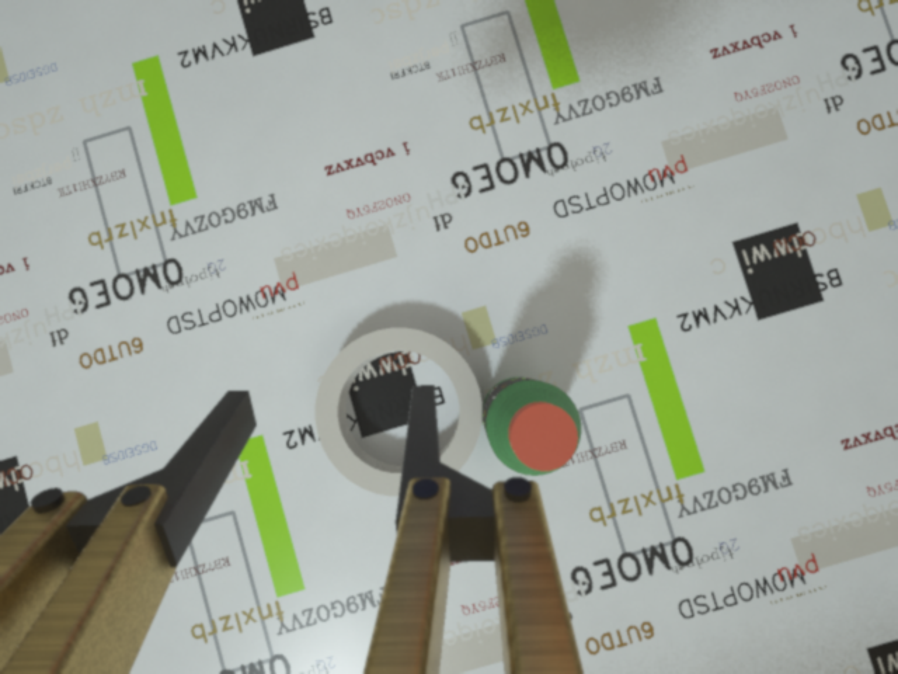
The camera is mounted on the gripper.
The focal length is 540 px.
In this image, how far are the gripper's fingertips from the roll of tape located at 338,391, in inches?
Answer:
8.4
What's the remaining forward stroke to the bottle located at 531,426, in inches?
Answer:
3.7
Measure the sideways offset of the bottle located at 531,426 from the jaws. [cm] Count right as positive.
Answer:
6.3
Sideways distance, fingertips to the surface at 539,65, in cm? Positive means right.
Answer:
8.6
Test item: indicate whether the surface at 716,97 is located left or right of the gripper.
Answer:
right
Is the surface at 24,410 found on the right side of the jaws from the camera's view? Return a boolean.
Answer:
false
